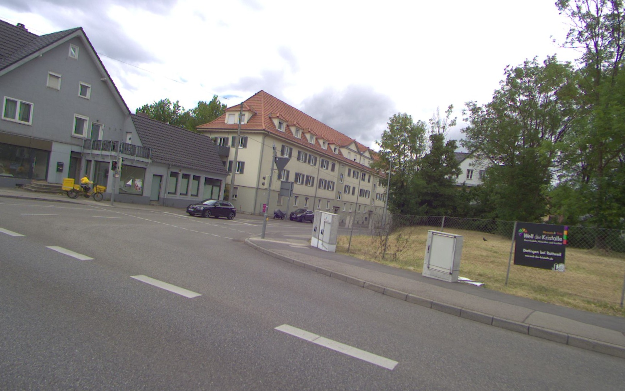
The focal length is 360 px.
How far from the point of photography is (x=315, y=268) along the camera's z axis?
28.7 ft

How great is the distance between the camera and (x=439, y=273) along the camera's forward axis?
350 inches

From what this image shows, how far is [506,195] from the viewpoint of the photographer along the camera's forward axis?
3045 cm

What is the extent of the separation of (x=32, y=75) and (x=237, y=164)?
2086cm

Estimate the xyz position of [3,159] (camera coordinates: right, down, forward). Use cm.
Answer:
(-2541, -288, 2914)

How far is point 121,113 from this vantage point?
3049 cm

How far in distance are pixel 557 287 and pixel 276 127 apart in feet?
123

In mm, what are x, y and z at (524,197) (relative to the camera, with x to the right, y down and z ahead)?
(17328, 163, 29690)

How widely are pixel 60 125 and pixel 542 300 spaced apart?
31.2 m

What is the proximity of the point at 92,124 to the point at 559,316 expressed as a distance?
32.4 m

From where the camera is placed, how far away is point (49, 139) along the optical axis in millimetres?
25975

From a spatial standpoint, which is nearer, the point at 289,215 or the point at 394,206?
the point at 394,206

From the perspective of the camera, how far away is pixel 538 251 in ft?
27.3

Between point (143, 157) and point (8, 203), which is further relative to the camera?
point (143, 157)

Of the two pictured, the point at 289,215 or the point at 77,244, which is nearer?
the point at 77,244

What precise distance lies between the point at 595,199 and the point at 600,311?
54.2 ft

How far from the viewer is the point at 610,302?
24.8ft

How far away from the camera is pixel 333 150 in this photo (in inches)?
2258

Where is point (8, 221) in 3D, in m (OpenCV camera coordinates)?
(-9.15, 0.75, 10.59)

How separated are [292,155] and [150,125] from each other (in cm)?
1890

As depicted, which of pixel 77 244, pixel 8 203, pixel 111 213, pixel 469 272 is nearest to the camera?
pixel 77 244

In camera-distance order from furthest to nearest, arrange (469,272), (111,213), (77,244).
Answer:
(111,213) → (469,272) → (77,244)

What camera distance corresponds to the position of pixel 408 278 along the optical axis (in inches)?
343
